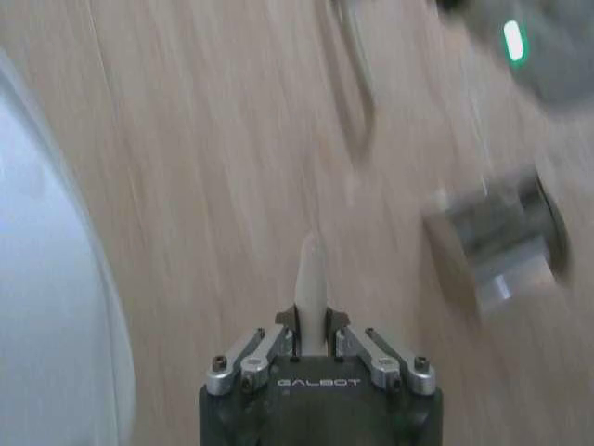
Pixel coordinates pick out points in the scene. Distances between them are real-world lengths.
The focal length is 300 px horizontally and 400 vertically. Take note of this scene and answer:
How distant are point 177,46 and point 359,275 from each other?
44.7cm

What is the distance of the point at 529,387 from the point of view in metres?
0.491

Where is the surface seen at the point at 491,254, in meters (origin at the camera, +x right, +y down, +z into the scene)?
(0.264, 0.027, 0.417)

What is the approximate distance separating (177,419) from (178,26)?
1.802ft

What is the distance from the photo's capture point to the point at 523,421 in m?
0.492

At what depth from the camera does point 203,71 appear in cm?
54.2

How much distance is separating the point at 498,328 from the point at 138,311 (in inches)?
25.20

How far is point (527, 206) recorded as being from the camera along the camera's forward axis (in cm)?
39.9

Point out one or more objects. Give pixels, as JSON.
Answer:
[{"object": "toilet brush", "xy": [310, 289]}]

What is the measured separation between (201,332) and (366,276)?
0.310m

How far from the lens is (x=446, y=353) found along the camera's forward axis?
1.657 feet

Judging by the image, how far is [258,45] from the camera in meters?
0.535

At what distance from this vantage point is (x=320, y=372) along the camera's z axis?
12.5 cm

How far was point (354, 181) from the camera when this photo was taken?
0.521 meters

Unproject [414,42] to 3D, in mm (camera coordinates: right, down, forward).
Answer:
(194, -238, 515)
